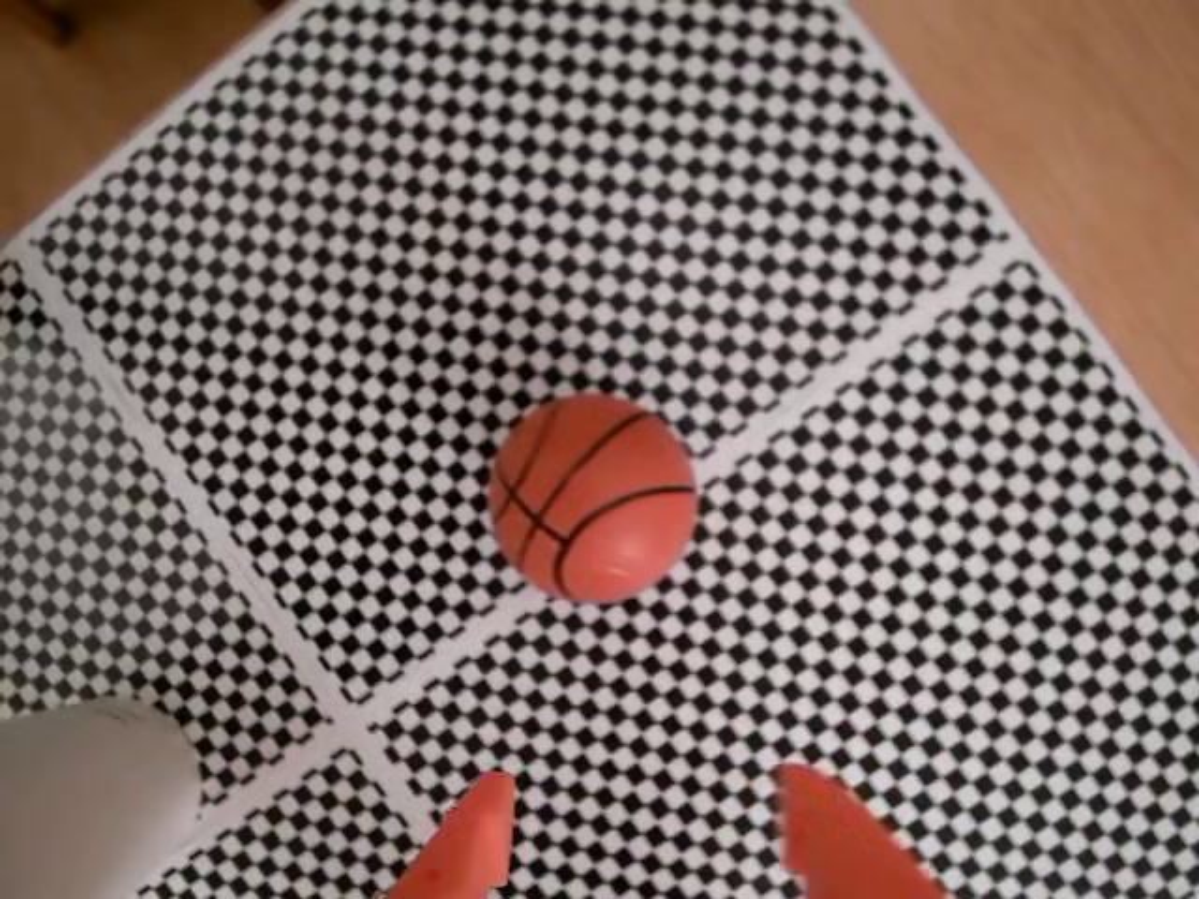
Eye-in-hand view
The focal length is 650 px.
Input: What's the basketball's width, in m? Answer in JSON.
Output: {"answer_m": 0.058}
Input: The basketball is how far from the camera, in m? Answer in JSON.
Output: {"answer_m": 0.170}
